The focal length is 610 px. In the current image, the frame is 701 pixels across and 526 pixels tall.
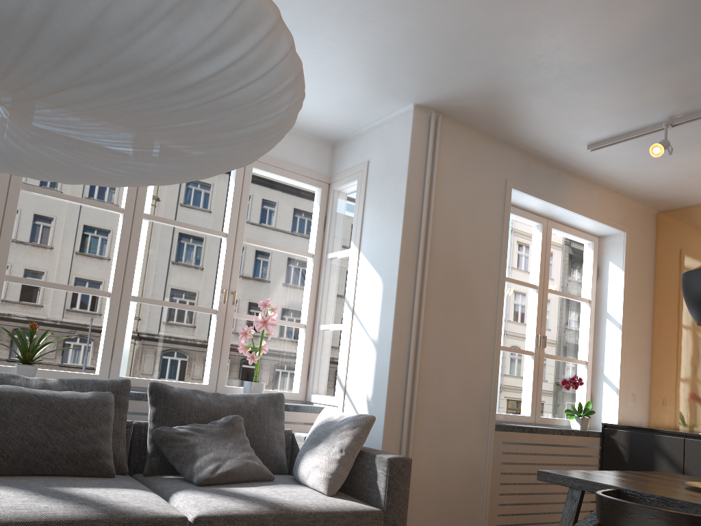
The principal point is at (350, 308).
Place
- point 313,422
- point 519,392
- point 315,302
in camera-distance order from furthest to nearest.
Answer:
point 519,392 → point 315,302 → point 313,422

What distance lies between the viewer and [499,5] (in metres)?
2.82

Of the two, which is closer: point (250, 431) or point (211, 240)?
point (250, 431)

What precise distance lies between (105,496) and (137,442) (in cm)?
78

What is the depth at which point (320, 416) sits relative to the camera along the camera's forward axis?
3.37 m

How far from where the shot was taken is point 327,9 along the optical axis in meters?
2.99

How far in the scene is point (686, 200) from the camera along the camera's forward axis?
5.06m

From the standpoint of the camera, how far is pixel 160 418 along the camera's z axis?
317cm

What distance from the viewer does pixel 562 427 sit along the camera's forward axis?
16.2 ft

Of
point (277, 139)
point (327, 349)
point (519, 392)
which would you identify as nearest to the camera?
point (277, 139)

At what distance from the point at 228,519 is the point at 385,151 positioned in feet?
8.53

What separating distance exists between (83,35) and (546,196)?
4068 millimetres

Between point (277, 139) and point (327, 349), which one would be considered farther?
point (327, 349)

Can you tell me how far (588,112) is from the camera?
12.3 feet

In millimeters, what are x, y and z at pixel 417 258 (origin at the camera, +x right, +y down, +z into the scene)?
(422, -316, 3827)

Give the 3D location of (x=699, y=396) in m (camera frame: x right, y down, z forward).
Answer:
(2.82, 0.71, 4.88)

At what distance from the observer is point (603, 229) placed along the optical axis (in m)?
5.11

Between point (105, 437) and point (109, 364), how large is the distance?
2.99ft

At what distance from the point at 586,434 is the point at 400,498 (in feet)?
7.77

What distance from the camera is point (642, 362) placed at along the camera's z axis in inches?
204

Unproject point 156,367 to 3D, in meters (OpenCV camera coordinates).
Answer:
(-16.50, 5.01, 51.47)

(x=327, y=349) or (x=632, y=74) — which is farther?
(x=327, y=349)

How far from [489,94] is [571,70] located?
509 millimetres
